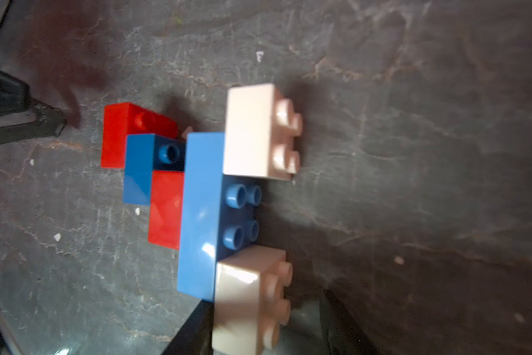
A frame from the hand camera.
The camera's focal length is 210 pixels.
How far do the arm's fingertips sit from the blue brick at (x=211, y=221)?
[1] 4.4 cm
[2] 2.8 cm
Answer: 1
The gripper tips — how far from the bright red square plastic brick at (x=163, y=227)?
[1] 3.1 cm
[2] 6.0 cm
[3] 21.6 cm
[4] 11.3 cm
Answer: 2
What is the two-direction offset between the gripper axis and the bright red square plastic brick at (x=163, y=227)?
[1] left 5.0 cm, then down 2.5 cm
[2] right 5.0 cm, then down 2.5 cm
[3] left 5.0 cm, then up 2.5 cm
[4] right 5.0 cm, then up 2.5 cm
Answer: 3
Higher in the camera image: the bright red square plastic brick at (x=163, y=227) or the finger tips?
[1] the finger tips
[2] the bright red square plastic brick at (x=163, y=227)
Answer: 2
